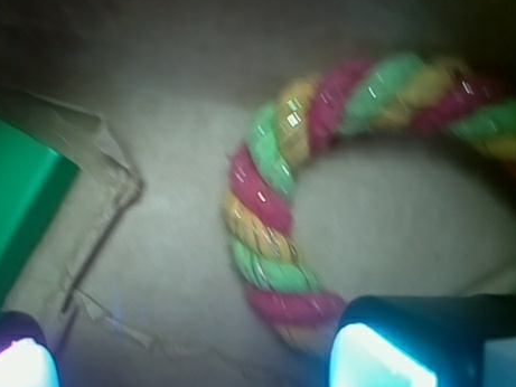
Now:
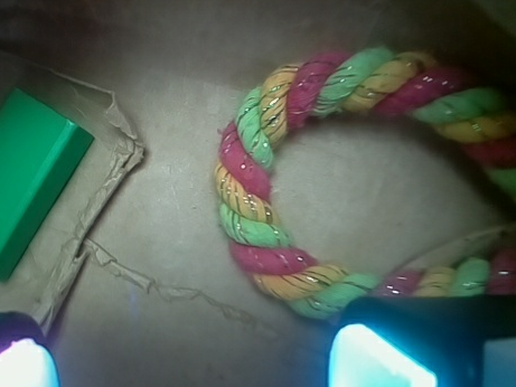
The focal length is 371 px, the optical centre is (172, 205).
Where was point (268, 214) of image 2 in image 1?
[292, 252]
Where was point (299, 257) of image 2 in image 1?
[333, 303]
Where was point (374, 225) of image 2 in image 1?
[409, 258]
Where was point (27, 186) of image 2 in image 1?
[0, 229]
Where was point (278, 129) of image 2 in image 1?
[299, 152]
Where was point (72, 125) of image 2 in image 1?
[55, 154]
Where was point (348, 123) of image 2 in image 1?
[371, 144]
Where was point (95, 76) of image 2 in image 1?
[80, 98]
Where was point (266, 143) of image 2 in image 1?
[286, 168]
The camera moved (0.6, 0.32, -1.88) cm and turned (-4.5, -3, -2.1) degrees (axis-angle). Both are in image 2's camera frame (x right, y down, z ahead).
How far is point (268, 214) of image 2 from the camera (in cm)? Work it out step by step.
In image 1: (292, 252)
Lens distortion: small
Corrected for the turn = (292, 252) rotated by (4.5, 3, 2.1) degrees = (312, 228)
Disparity in x = 312 - 268 = 44 px
Pixels from centre = 312 - 172 = 140 px
Depth = (focal length × move right - pixels from centre × move ahead) / disparity = (371 × 0.6 - 140 × (-1.88)) / 44 = (222.6 - (-263.2)) / 44 = 485.8 / 44 = 11.0 cm
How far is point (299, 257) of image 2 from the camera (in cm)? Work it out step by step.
In image 1: (333, 303)
Lens distortion: small
Corrected for the turn = (333, 303) rotated by (4.5, 3, 2.1) degrees = (350, 281)
Disparity in x = 350 - 299 = 51 px
Pixels from centre = 350 - 172 = 178 px
Depth = (focal length × move right - pixels from centre × move ahead) / disparity = (371 × 0.6 - 178 × (-1.88)) / 51 = (222.6 - (-334.64)) / 51 = 557.24 / 51 = 10.9 cm
